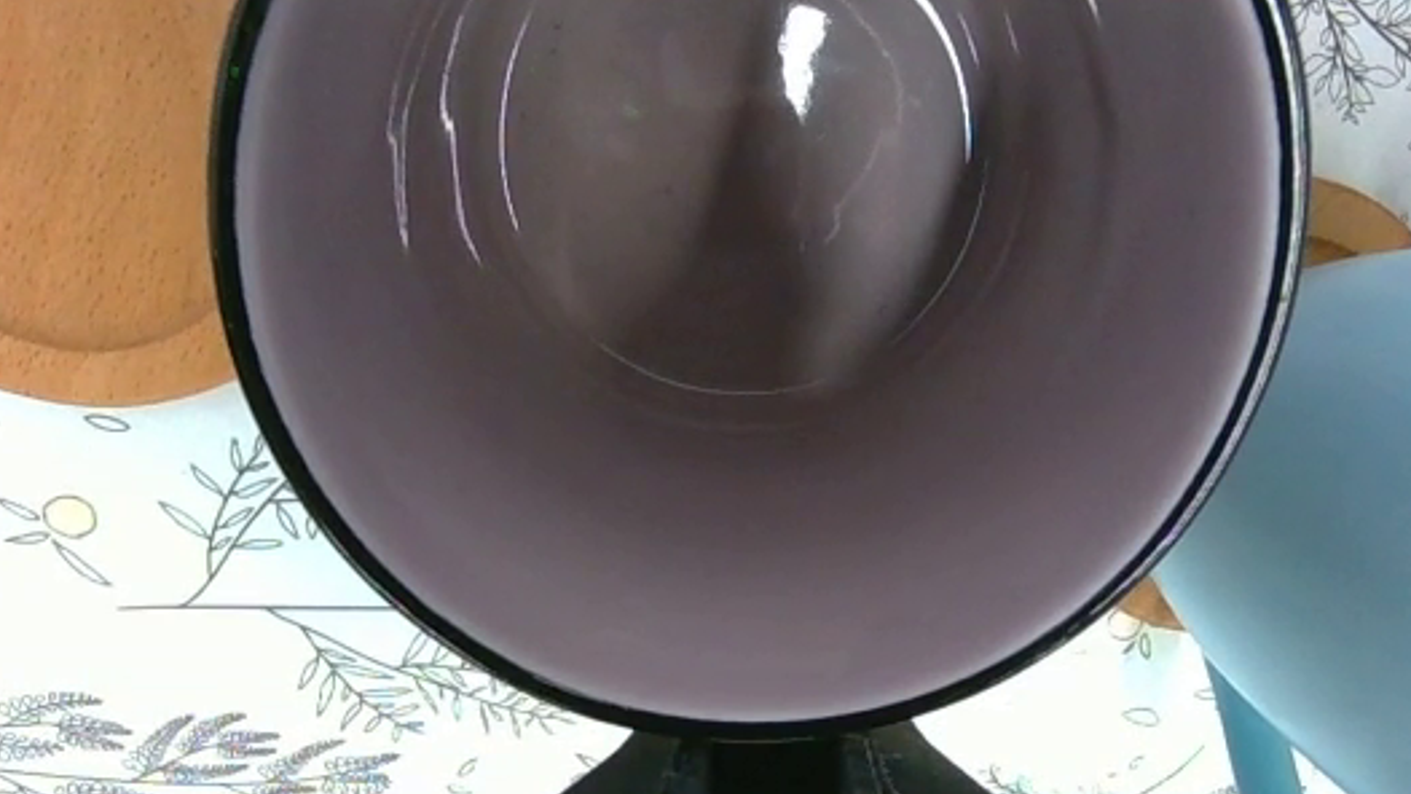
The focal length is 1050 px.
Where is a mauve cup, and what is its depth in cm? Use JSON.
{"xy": [755, 299], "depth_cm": 15.5}
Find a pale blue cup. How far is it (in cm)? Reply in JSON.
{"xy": [1404, 567], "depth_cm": 11.1}
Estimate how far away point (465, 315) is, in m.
0.124
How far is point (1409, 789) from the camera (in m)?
0.114
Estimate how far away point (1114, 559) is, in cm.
9.9
